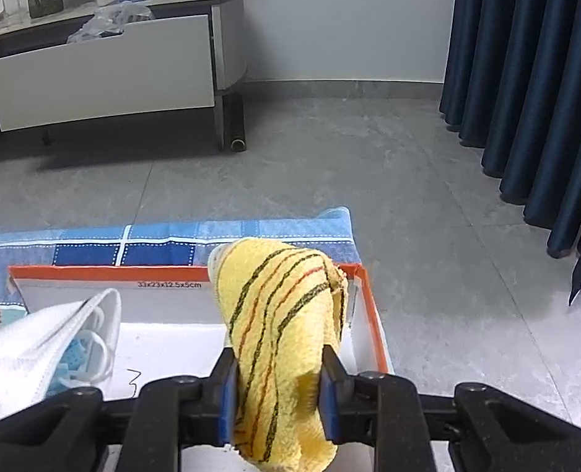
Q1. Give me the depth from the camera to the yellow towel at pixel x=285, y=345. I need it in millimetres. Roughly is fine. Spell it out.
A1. one hundred fifteen millimetres

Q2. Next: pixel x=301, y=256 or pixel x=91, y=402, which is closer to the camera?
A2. pixel x=91, y=402

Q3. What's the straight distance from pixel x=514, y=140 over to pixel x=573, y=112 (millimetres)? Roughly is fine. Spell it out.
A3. two hundred nineteen millimetres

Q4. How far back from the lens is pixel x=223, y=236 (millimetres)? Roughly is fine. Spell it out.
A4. three hundred fifty-seven millimetres

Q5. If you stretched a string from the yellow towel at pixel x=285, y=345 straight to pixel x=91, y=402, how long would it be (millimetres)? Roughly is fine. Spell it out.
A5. fifty-one millimetres

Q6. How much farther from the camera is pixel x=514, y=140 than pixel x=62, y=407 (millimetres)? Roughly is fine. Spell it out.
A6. nine hundred forty-one millimetres

